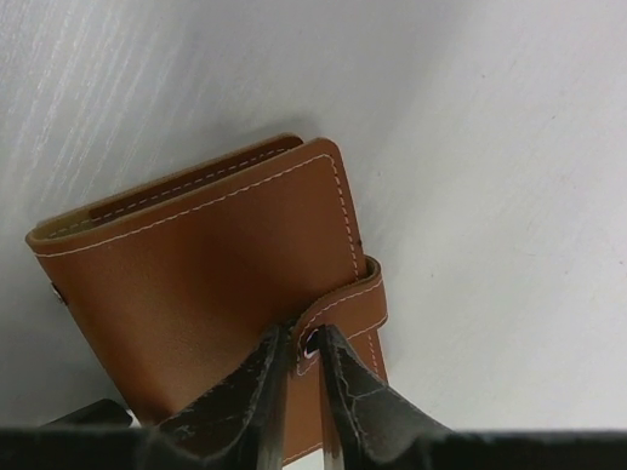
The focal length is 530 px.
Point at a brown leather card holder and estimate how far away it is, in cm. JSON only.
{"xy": [216, 252], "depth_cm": 13.3}
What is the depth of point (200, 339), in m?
0.143
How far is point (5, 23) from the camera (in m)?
0.107
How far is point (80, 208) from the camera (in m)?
0.130
